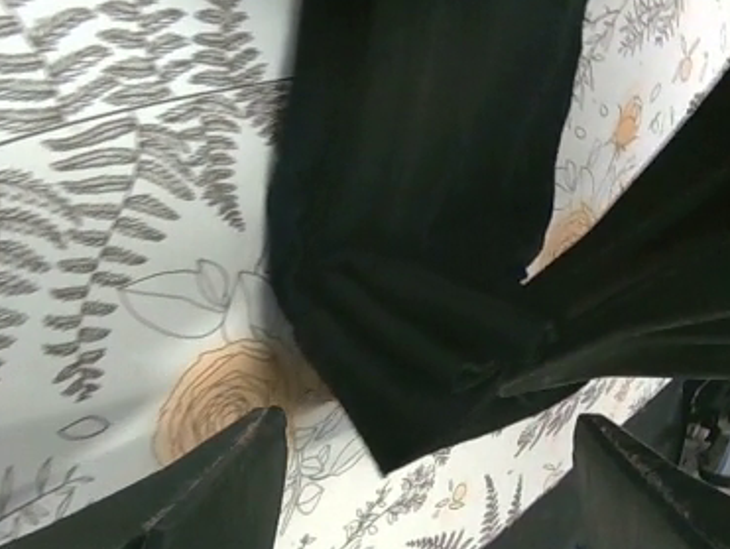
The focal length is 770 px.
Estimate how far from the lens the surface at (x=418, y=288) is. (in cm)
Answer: 16.7
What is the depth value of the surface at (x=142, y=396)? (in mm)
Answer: 158
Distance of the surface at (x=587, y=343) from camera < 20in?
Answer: Yep
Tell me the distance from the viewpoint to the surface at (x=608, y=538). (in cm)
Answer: 11.8
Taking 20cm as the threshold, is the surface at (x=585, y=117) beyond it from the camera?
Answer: Yep
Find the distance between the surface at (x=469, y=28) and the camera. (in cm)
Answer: 18.2
